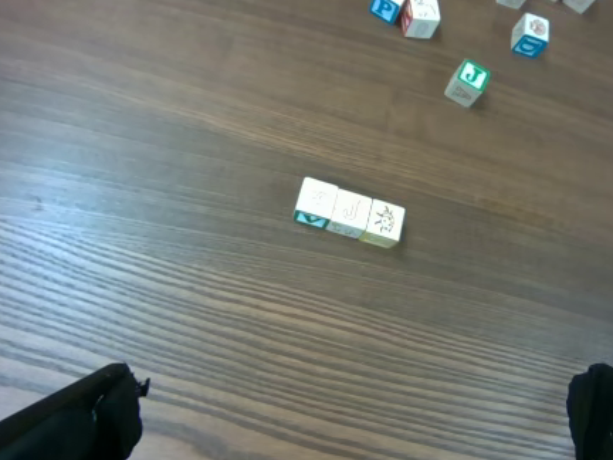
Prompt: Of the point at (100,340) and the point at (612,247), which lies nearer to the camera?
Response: point at (100,340)

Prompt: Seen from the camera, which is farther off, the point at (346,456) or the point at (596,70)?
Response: point at (596,70)

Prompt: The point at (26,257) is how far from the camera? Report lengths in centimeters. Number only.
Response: 37.1

